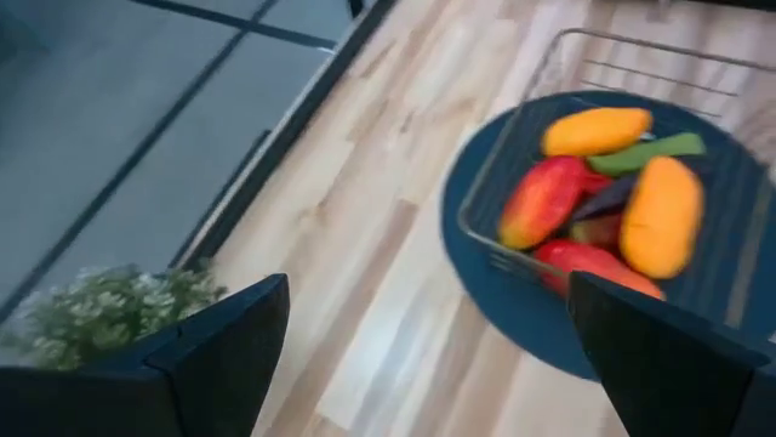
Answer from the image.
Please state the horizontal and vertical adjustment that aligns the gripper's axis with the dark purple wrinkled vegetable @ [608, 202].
22.5 centimetres to the right, 6.9 centimetres down.

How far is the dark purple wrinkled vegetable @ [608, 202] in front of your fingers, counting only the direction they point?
31.3 centimetres.

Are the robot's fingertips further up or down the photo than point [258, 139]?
Down.

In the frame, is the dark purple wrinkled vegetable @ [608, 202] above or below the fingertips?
Above.

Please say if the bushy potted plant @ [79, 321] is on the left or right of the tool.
Left.

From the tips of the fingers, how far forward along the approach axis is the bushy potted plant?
14.4 centimetres.

